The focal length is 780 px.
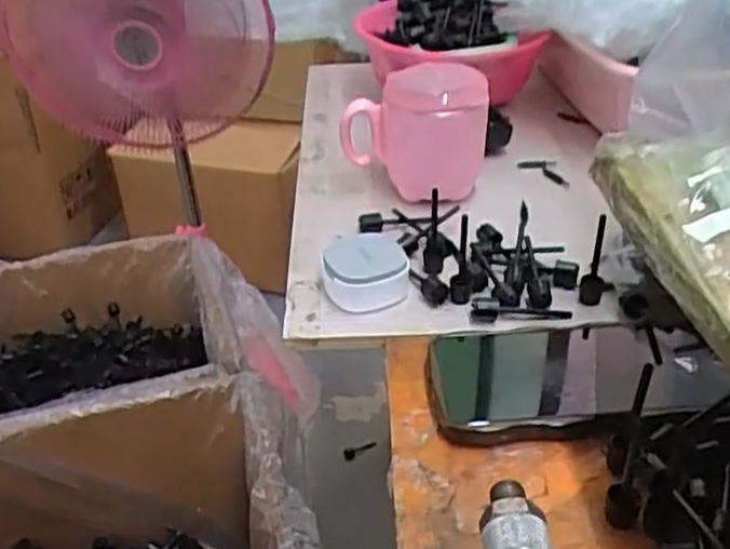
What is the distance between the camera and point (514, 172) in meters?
0.650

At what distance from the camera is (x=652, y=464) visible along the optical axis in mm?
370

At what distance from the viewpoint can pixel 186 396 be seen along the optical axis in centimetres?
81.8

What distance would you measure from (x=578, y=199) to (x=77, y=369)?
2.284ft

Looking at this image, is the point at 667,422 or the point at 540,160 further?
the point at 540,160

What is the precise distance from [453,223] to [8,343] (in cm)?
76.2

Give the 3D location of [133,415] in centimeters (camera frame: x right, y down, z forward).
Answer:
(-24.5, 14.9, 82.1)

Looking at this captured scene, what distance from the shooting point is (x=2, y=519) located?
0.852 metres

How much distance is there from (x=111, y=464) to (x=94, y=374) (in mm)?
171

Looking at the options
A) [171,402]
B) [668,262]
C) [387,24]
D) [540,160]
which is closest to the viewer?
[668,262]

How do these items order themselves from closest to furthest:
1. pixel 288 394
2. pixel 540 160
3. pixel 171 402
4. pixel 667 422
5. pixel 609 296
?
pixel 667 422 → pixel 609 296 → pixel 540 160 → pixel 171 402 → pixel 288 394

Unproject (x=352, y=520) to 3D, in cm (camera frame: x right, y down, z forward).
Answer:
(-1.8, 34.8, 110.1)

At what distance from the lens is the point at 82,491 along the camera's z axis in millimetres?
846

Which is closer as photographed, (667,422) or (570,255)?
(667,422)

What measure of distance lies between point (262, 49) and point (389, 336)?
2.156ft

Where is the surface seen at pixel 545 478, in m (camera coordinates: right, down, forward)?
(0.090, 0.101, 0.386)

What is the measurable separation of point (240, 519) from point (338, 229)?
1.596 ft

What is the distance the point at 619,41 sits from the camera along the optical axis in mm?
595

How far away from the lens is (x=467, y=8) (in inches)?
27.41

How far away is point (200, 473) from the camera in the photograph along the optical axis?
0.876 metres

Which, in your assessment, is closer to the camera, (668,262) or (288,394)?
(668,262)

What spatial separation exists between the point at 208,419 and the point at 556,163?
45.4cm

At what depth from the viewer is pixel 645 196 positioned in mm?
330
